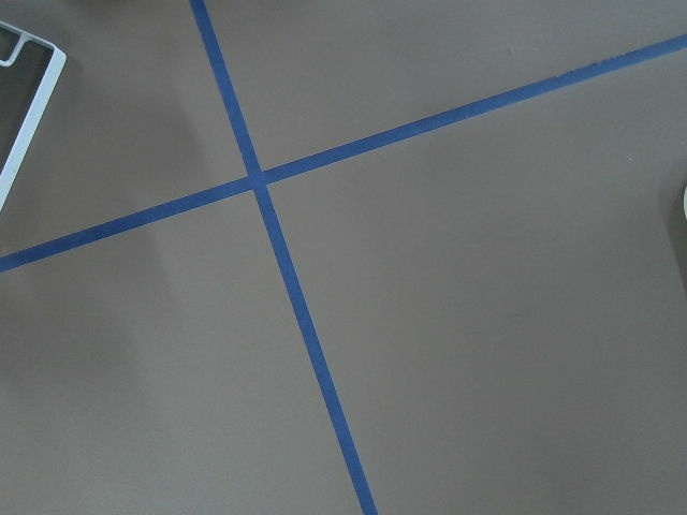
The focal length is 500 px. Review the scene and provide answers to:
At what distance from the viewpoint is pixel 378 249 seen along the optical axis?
0.362 m

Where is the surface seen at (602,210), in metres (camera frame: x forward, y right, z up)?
(0.371, 0.192, 0.037)

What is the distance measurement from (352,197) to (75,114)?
20.3 centimetres

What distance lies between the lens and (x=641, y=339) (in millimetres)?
372

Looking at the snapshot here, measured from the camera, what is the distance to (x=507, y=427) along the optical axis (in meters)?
0.366

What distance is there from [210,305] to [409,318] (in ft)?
0.468

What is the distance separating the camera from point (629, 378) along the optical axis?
371mm

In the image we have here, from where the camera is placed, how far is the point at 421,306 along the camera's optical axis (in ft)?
1.191

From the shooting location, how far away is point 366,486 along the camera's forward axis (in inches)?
14.17

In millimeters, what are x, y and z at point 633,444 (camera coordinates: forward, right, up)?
(371, 216, -138)

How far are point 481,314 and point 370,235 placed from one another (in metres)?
0.100

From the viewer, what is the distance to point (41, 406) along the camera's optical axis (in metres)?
0.348

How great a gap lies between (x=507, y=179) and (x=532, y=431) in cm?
18.7

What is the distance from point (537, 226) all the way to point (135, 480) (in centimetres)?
34.1

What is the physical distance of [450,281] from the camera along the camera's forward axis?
36.4cm

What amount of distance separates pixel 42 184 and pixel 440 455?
343 mm

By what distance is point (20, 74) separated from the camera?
33.7 centimetres

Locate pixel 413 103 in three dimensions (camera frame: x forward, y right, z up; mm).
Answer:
(364, 51, 114)
